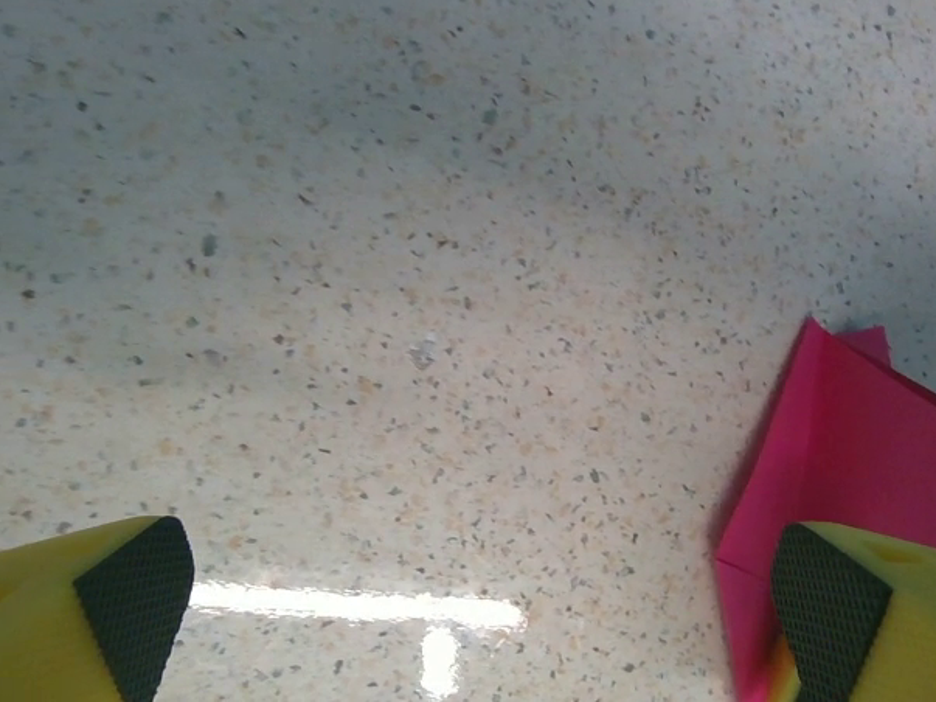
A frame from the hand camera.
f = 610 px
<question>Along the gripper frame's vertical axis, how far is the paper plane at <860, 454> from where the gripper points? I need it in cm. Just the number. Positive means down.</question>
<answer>6.7</answer>
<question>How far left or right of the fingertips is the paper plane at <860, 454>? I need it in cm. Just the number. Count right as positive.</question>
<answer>13.8</answer>
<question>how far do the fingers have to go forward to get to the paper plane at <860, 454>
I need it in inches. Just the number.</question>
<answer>4.3</answer>
